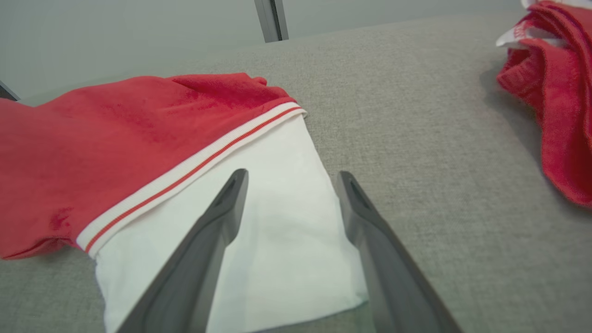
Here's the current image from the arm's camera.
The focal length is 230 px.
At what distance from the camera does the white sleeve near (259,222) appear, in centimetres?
11.8

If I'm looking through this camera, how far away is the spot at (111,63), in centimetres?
64.4

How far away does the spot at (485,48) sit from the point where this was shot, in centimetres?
19.6

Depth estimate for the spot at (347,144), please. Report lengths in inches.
5.6

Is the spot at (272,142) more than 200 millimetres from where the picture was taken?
no

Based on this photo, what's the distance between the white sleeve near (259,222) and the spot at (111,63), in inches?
31.9

